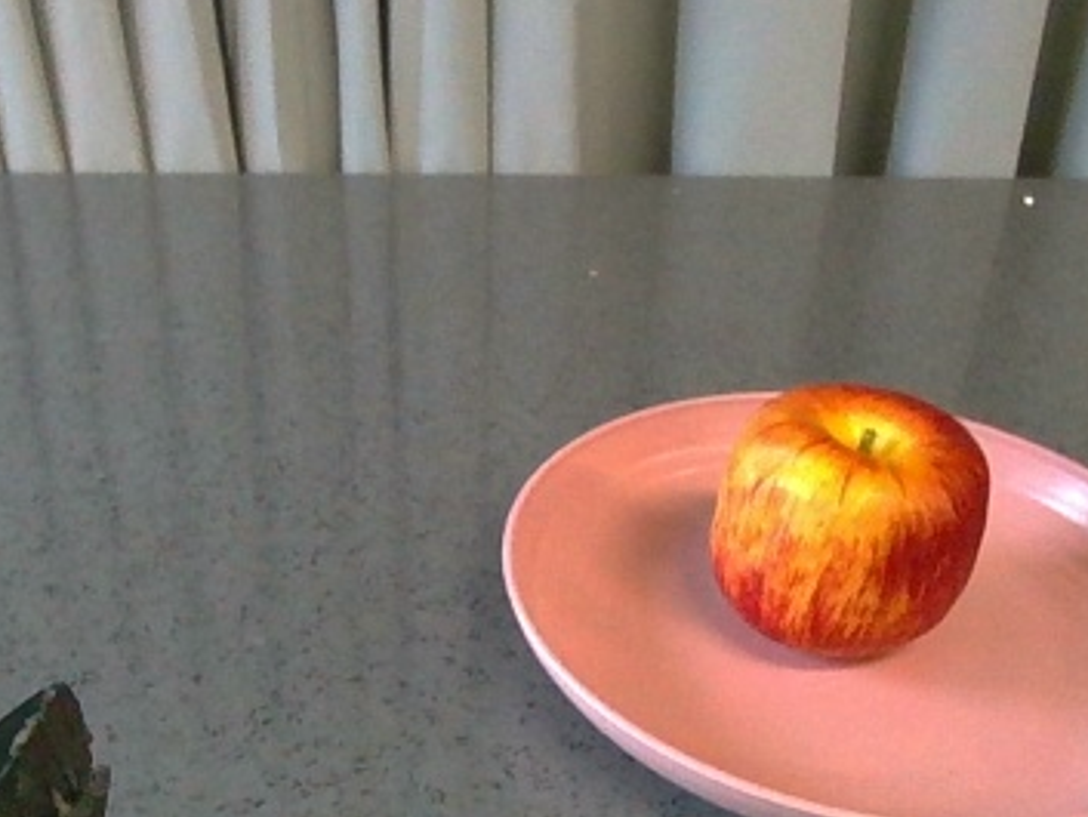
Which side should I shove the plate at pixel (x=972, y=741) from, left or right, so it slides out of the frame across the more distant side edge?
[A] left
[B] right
B
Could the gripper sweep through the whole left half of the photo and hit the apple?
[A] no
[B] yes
A
